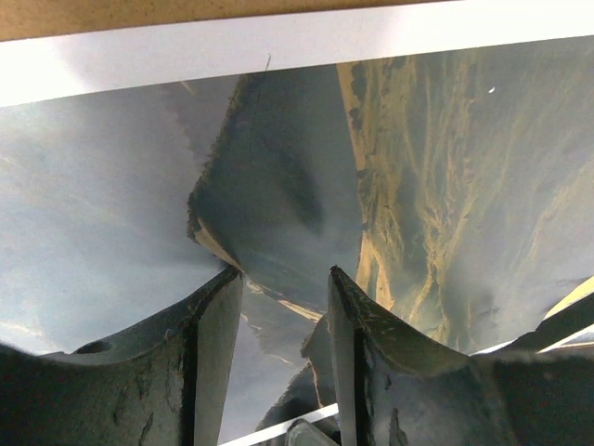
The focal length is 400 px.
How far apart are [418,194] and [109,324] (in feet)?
0.409

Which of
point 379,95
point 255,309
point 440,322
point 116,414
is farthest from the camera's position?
point 440,322

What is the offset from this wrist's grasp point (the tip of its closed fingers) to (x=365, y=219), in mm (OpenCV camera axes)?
(30, -20, -6)

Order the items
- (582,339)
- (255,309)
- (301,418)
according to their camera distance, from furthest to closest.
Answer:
(582,339) → (301,418) → (255,309)

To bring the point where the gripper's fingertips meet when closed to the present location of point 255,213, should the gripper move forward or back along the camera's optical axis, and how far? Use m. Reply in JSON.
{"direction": "back", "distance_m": 0.025}

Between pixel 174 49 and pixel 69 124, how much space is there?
1.12 inches

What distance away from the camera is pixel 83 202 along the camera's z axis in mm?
102

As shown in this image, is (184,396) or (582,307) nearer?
(184,396)

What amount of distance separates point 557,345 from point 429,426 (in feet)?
1.212

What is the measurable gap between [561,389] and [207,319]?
77 mm

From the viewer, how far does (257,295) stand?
166 millimetres

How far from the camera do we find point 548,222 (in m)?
0.186

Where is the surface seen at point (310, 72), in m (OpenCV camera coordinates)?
(0.003, -0.034, 0.090)

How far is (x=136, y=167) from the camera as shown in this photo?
0.099 meters

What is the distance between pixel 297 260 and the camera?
0.501 ft

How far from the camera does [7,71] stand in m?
0.074

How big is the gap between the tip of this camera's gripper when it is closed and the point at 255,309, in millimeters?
36

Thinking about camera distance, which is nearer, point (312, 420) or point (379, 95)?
point (379, 95)

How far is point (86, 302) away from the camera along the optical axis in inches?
5.38

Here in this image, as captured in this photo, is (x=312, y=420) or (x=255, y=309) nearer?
(x=255, y=309)

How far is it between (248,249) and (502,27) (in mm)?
96

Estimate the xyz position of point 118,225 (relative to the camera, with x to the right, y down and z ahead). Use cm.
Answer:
(-5.0, 0.1, 11.2)

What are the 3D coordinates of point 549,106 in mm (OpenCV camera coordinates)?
(77, -36, 122)

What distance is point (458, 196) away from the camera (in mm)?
148

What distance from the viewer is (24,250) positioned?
10.9 cm

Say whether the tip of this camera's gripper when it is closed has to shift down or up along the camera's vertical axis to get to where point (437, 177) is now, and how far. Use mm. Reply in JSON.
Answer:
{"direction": "up", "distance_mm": 34}

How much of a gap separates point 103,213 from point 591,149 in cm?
16.7
